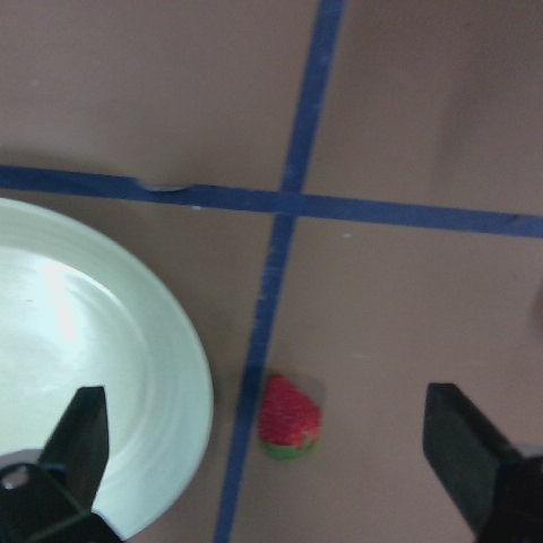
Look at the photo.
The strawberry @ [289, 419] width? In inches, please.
About 1.2in.
